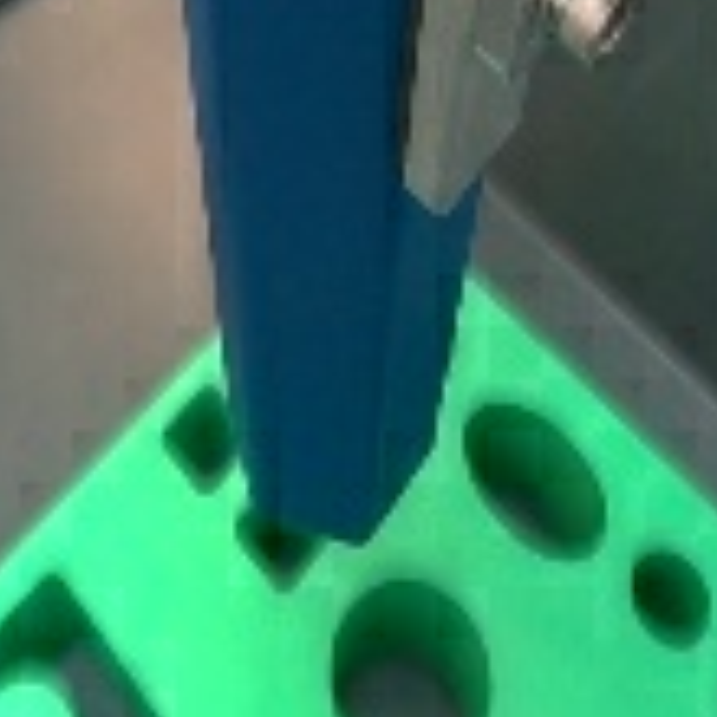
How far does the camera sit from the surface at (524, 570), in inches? 14.2 in or so.
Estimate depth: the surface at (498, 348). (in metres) It's roughly 0.396 m from the lens.
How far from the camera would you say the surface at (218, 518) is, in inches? The depth is 14.2 in.
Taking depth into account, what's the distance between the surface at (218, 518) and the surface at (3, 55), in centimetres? My estimate is 25.9 cm.
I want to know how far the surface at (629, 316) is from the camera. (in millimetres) Its depth is about 467 mm.
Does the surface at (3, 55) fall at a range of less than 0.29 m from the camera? No.
